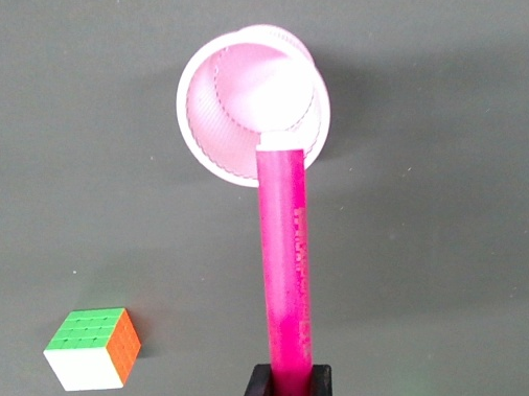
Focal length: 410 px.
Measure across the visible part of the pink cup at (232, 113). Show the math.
True size ≈ 8.8 cm
Endpoints: (182, 133), (321, 79)
Size in the image = √((321 - 182)² + (133 - 79)²) = 149 px
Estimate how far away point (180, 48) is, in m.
0.304
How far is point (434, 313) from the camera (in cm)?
46.4
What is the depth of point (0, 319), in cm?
43.9
